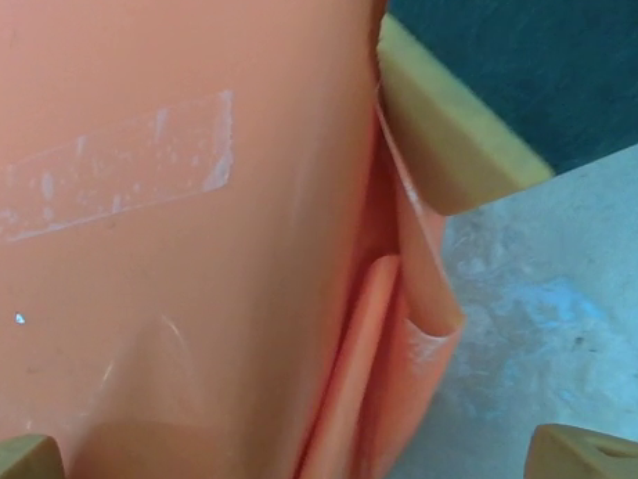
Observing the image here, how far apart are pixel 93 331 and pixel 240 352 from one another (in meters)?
0.033

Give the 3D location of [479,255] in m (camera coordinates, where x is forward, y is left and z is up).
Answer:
(0.145, -0.042, -0.004)

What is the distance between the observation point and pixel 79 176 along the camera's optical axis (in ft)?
0.354

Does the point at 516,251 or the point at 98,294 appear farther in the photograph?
the point at 516,251

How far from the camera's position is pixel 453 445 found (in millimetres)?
139

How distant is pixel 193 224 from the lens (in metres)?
0.095

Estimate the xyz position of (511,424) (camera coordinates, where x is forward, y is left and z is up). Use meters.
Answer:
(0.135, -0.047, -0.046)

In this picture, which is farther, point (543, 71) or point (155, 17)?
point (155, 17)

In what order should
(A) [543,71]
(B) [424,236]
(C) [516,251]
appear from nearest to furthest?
(A) [543,71] < (B) [424,236] < (C) [516,251]

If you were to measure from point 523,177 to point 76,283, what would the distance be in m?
0.083

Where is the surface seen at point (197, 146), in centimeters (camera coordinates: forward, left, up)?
(9.8, 2.2, 1.7)

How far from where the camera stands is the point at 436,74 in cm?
8.2

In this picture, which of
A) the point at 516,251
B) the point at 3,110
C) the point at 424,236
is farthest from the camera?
the point at 516,251

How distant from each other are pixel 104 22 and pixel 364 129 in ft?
0.208

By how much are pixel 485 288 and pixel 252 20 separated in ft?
0.291

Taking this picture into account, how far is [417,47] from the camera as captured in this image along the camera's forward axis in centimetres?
8.2

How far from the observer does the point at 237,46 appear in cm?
9.8

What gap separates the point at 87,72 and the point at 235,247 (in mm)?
55

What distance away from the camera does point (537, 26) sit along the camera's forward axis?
7.1 cm

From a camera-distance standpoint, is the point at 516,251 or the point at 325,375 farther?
the point at 516,251

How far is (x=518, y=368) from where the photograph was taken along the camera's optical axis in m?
0.137

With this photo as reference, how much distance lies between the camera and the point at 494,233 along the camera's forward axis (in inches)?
5.71
